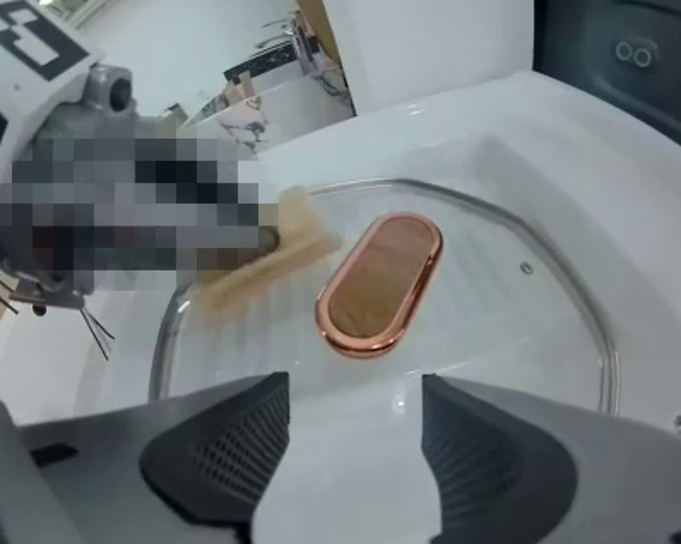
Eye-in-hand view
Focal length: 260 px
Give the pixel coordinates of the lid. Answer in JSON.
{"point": [538, 301]}
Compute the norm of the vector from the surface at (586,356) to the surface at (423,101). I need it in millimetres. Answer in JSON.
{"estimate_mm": 288}
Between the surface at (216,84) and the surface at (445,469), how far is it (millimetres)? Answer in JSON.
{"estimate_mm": 4333}
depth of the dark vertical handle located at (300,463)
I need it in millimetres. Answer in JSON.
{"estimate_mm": null}
